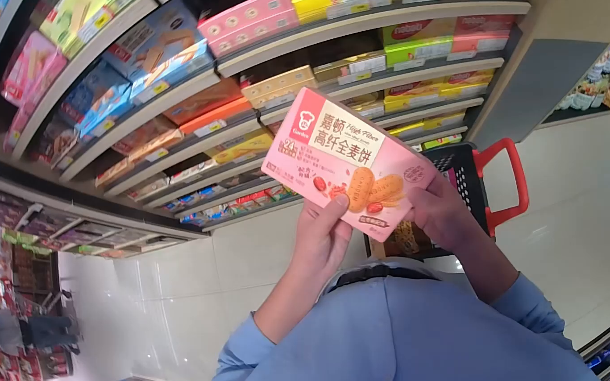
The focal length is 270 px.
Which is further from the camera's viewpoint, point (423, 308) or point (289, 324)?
point (289, 324)

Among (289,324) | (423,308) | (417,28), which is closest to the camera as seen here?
(423,308)

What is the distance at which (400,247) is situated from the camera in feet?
3.449

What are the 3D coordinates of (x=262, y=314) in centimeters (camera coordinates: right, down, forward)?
(-6.9, 18.4, 37.8)

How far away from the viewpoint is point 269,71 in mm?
682

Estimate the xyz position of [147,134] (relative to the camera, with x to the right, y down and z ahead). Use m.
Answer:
(-0.520, -0.177, 0.771)

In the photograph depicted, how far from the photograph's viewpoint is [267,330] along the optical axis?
36.2cm

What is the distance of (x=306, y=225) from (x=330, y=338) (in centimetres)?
15.1

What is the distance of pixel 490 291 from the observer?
0.295m

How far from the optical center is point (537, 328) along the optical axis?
0.817ft

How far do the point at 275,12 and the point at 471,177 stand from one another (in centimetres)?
83.6

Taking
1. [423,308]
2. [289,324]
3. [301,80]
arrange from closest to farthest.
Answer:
[423,308], [289,324], [301,80]

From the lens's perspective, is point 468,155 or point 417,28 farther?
point 468,155

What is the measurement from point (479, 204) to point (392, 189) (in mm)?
686

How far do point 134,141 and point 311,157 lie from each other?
0.752 m

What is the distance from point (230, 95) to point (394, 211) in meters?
0.587

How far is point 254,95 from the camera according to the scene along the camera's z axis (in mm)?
726

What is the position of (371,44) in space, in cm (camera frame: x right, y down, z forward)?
(18.0, -43.4, 70.6)

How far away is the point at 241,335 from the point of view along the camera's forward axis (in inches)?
14.98

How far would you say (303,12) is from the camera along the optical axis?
47.4 cm

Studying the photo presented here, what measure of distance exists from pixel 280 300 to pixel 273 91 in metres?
0.561

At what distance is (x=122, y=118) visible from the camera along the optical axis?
62.1cm

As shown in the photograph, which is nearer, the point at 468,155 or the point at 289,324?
the point at 289,324
